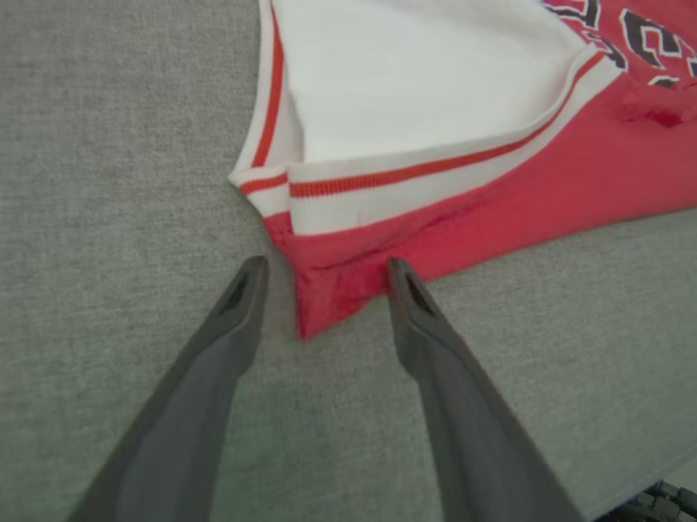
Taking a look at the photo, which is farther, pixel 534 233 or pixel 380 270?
pixel 534 233

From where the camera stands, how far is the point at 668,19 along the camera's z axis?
0.746 feet

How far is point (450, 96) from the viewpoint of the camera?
134 millimetres

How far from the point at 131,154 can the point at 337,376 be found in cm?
8.7

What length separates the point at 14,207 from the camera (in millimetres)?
82

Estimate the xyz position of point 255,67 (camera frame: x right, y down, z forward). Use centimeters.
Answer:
(-3.1, -6.6, 11.6)

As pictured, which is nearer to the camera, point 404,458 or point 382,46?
point 404,458

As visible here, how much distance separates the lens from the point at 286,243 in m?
0.10

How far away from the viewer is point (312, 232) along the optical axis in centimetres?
10.0

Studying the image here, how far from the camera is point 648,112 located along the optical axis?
0.17 m

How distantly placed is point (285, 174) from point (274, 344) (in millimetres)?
48

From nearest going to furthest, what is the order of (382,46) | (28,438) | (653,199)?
(28,438)
(382,46)
(653,199)

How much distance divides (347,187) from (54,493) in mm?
104

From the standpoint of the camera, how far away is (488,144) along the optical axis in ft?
0.40

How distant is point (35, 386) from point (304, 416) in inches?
2.65

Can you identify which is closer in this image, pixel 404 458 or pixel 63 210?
pixel 63 210

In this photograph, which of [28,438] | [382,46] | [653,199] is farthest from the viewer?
[653,199]

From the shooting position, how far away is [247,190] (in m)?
0.10

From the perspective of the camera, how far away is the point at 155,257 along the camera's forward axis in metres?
0.09

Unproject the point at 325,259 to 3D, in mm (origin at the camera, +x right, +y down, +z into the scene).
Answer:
(-7, -1, 101)

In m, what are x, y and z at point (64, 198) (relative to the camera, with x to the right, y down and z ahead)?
(-0.076, -0.017, 0.087)

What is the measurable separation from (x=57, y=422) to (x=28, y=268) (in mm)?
39

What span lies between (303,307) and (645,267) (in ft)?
0.50
